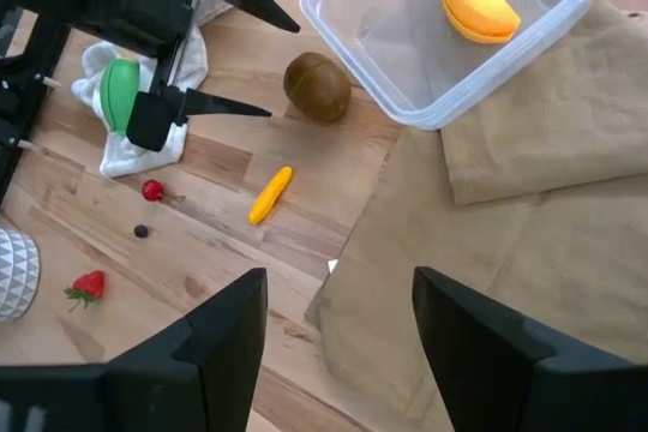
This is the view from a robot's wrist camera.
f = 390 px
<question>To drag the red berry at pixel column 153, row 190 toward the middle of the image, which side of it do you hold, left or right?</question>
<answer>Right</answer>
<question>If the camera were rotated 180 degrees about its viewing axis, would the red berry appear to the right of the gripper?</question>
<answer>Yes</answer>
